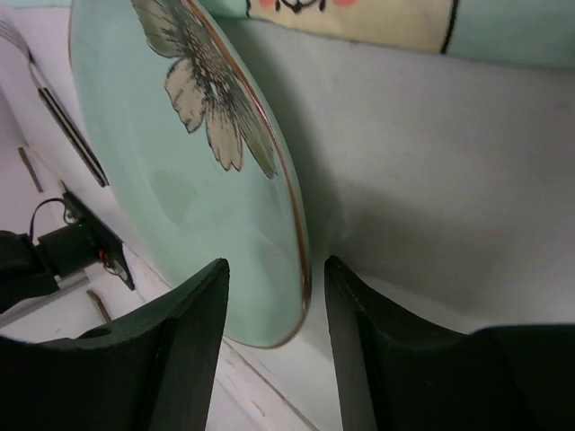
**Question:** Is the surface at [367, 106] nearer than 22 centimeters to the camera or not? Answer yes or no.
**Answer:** Yes.

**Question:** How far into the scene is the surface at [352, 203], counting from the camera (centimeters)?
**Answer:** 12.3 centimeters.

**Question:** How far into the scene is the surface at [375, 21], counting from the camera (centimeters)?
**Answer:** 8.9 centimeters.

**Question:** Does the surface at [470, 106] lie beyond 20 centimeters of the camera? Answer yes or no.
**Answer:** No.

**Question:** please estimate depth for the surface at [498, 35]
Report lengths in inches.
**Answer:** 2.9 inches.

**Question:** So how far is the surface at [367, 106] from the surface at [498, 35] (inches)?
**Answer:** 1.4 inches.

